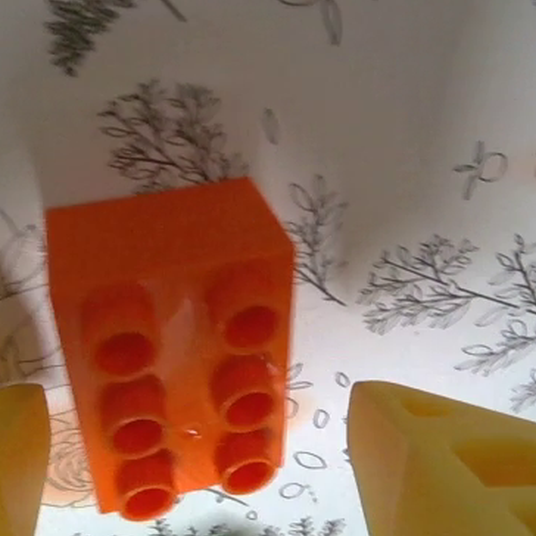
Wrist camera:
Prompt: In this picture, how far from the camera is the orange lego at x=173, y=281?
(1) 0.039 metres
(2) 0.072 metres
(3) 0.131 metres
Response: 2

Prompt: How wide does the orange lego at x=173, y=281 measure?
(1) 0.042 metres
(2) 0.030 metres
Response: 2

